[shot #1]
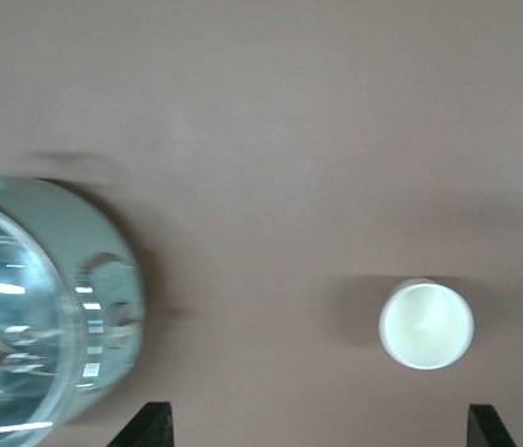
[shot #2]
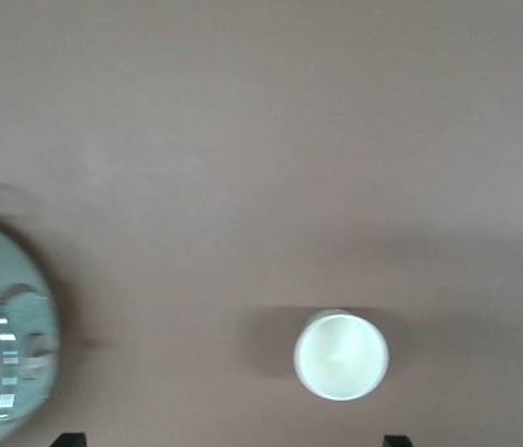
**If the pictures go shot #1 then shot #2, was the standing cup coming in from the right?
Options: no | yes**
yes

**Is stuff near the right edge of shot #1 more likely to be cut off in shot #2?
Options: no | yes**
no

